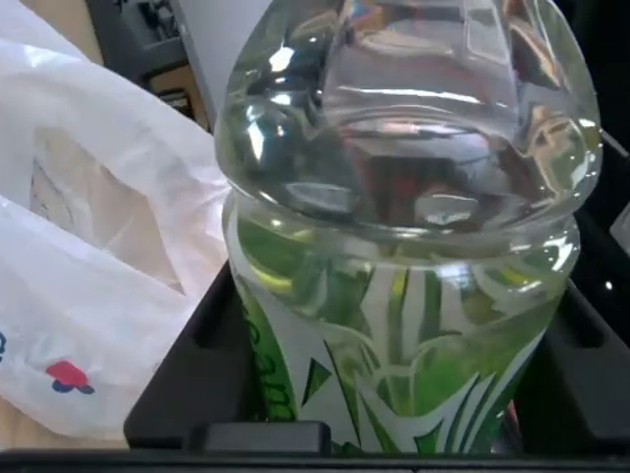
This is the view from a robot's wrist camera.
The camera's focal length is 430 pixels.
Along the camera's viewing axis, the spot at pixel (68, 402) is 23cm out.
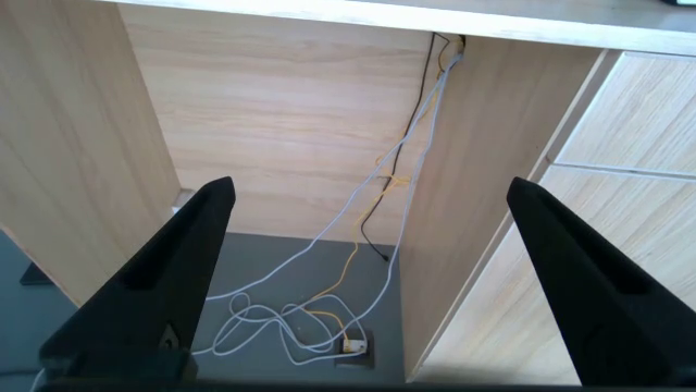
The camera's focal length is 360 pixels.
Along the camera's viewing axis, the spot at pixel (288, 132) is 97cm out.
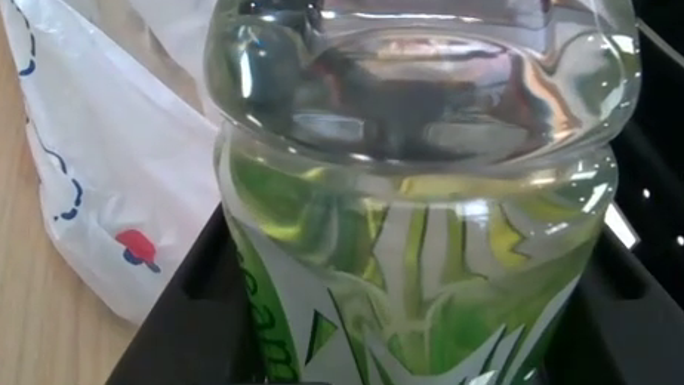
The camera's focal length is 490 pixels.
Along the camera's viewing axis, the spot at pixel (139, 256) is 21cm out.
